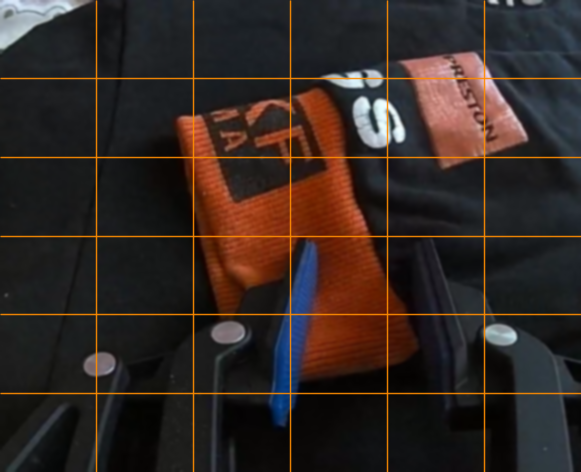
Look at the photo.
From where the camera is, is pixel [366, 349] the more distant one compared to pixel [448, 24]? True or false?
False
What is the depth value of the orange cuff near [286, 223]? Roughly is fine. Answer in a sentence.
The distance from the camera to the orange cuff near [286, 223] is 119 millimeters.
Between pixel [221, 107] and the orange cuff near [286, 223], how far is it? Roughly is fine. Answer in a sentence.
Measured point to point, the orange cuff near [286, 223] and pixel [221, 107] are 45 millimeters apart.
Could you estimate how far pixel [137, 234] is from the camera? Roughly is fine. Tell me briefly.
In camera coordinates, pixel [137, 234] has a depth of 113 millimeters.
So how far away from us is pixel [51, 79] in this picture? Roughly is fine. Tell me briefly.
Judging by eye, pixel [51, 79] is 126 millimeters from the camera.
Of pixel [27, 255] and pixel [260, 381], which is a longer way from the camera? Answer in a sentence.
Of pixel [27, 255] and pixel [260, 381], the one farther from the camera is pixel [27, 255].
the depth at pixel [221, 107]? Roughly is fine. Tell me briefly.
The image puts pixel [221, 107] at a depth of 133 millimeters.
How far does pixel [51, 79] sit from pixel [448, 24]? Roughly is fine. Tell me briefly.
Pixel [448, 24] and pixel [51, 79] are 166 millimeters apart.
